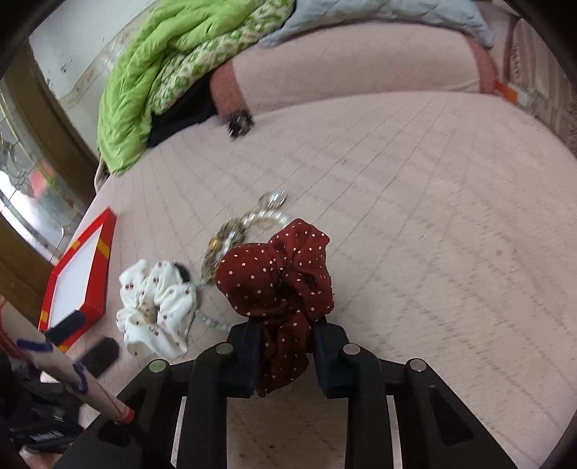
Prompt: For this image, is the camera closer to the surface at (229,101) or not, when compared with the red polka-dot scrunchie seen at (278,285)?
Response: nope

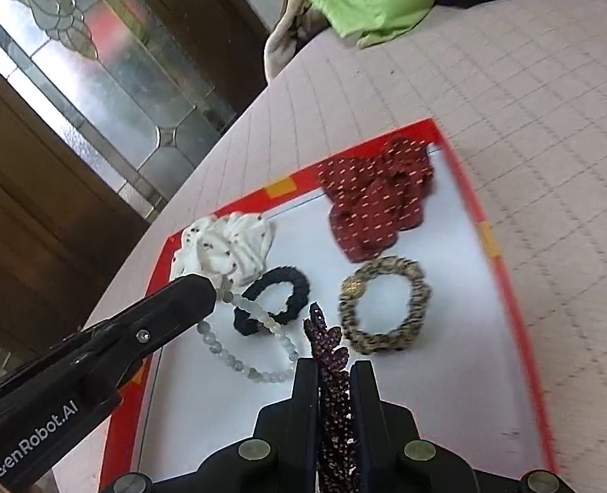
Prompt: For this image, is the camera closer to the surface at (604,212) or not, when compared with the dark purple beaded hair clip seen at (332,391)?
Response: nope

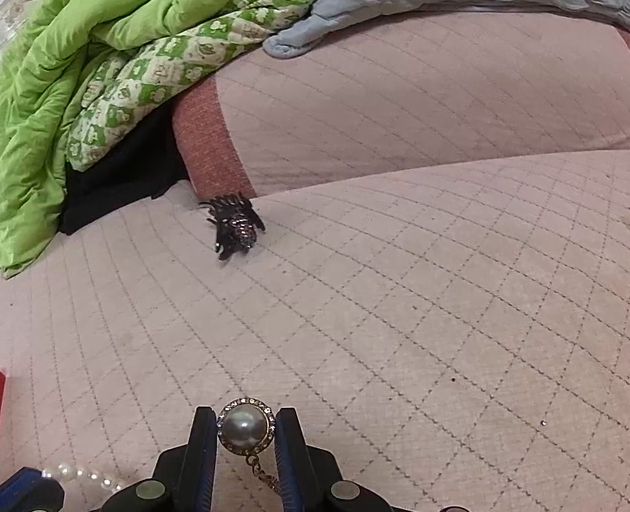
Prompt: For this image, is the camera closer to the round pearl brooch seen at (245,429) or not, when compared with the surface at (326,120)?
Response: yep

